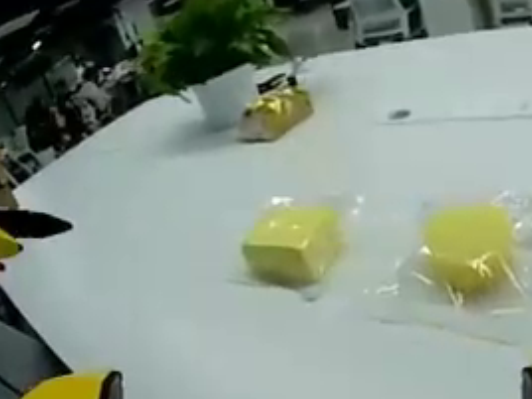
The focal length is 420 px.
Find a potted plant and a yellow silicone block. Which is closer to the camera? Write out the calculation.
Potted plant: at (209, 50), depth ≈ 86.2 cm
Yellow silicone block: at (292, 247), depth ≈ 39.3 cm
Compare the depths: 39.3 < 86.2
Answer: yellow silicone block
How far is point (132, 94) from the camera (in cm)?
492.5
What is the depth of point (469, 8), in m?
2.896
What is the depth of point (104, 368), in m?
0.374
